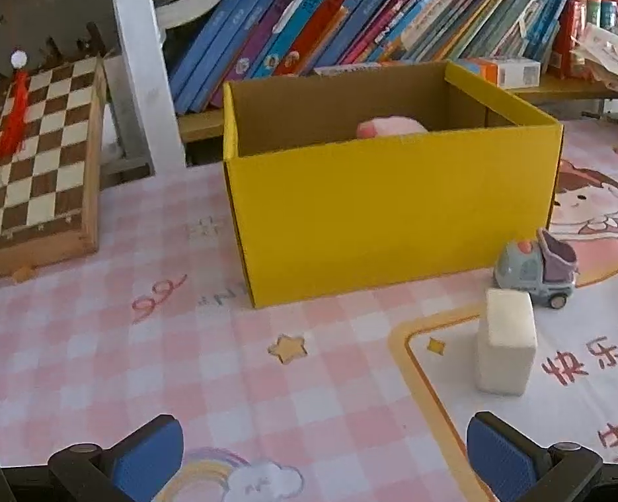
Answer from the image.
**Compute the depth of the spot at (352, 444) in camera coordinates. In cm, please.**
25.5 cm

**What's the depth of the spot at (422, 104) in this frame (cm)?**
50.5 cm

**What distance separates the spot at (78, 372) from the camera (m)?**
0.318 m

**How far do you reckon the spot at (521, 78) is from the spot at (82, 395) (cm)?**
68.7 cm

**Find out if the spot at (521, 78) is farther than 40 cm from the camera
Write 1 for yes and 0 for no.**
1

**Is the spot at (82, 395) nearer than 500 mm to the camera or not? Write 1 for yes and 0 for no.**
1

